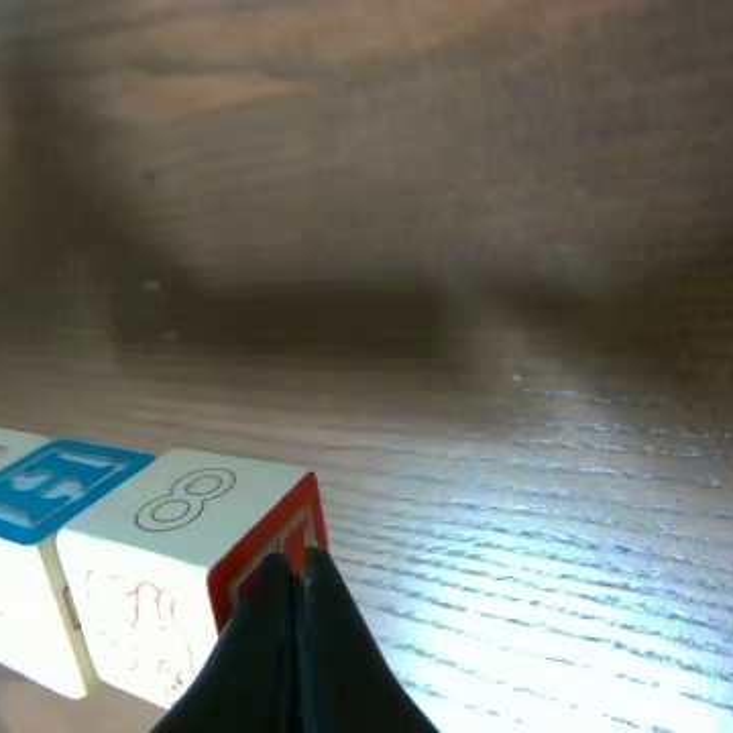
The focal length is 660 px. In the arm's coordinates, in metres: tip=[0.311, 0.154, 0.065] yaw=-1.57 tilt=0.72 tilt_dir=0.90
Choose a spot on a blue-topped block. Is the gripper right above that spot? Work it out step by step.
Blue-topped block: pixel (25, 501)
Where the gripper would land: (459, 510)
Error right in the picture ≈ -0.047 m
Error up in the picture ≈ 0.011 m
Picture right, in the arm's axes = (cos(yaw), sin(yaw)) = (cos(-1.57), sin(-1.57)) = (0.001, -1.000)
Picture up, in the arm's axes = (-sin(yaw), cos(yaw)) = (1.000, 0.001)
Move = error right × picture right + error up × picture up = -0.047 × (0.001, -1.000) + 0.011 × (1.000, 0.001) = (0.011, 0.047) m
New position = tip + move = (0.311, 0.154) + (0.011, 0.047) = (0.322, 0.201) m
Length of the move = √(0.011² + 0.047²) = 0.048 m
Lined up (within 0.02 m)? 0.048 ≥ 0.02, so no
